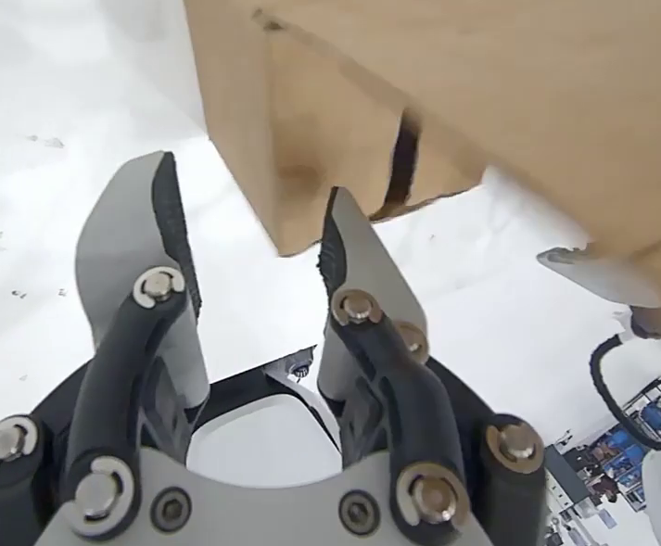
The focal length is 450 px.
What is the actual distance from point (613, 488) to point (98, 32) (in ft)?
25.25

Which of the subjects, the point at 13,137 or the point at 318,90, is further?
the point at 13,137

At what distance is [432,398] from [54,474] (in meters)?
0.06

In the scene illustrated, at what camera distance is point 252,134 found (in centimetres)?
12.5

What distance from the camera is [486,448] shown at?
0.261 ft

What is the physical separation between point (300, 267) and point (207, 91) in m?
0.16

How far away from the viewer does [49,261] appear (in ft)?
0.66

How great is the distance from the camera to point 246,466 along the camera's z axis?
44.6 centimetres

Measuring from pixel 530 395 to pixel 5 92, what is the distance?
4691 mm

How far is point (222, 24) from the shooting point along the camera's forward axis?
0.376ft

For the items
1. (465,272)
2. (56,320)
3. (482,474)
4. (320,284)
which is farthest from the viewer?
(465,272)

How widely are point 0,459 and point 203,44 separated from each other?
131 mm

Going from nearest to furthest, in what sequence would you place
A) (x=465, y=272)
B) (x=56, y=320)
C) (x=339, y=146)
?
1. (x=339, y=146)
2. (x=56, y=320)
3. (x=465, y=272)

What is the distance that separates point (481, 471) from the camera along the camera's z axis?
7.8 cm

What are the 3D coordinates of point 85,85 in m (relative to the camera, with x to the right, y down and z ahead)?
(-0.093, -0.071, 0.150)

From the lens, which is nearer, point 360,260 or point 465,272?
point 360,260

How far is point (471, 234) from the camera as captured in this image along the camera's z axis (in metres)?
0.37

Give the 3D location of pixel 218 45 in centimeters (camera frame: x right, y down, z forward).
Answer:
(-3.4, -7.0, 12.5)

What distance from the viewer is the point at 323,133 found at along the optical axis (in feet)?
0.39

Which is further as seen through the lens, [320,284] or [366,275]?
[320,284]

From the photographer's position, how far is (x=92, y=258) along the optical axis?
8.0 centimetres

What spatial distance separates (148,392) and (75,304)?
191 millimetres

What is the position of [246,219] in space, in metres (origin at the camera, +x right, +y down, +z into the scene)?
(-0.046, -0.029, 0.242)
